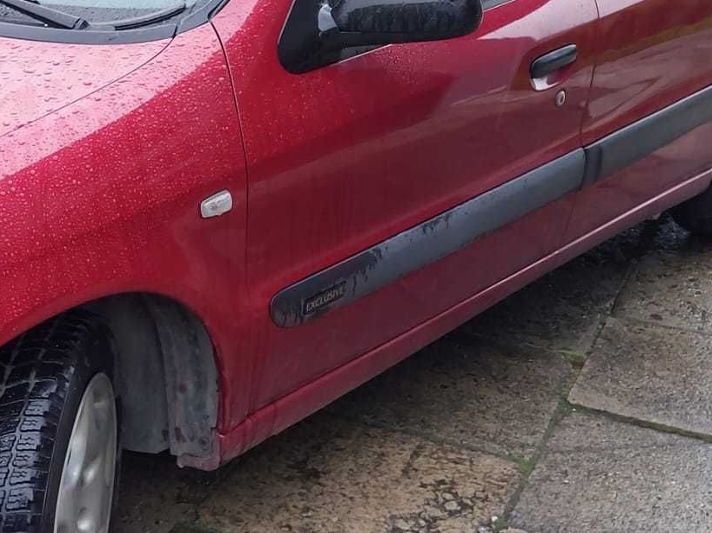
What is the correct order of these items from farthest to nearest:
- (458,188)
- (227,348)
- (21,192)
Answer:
(458,188) → (227,348) → (21,192)

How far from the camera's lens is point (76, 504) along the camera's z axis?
2360 millimetres

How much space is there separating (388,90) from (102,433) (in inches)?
36.3

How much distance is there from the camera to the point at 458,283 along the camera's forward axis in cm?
326

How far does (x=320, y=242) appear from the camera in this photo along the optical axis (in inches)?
107

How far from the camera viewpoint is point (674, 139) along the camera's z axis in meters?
3.95

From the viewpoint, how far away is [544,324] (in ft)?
13.7

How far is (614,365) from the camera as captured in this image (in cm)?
395

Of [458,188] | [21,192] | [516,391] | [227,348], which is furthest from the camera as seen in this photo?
[516,391]

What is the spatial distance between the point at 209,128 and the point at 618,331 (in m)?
2.09

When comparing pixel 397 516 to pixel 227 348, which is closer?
pixel 227 348

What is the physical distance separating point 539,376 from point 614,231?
1.57ft

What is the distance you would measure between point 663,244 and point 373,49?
238 centimetres

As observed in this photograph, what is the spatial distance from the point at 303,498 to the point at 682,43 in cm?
166

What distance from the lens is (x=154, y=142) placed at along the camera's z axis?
7.57 ft

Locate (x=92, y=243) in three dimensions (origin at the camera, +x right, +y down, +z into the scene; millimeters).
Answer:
(-445, -38, 2192)

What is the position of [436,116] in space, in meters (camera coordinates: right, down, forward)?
(0.17, -0.33, 2.91)

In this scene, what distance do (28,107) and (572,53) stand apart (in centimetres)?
155

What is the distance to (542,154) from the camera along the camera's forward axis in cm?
335

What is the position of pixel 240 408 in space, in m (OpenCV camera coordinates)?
(-0.24, 0.29, 2.68)

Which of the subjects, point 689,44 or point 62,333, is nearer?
point 62,333

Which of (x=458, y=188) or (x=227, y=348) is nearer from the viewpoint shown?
(x=227, y=348)

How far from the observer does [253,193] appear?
8.18 ft
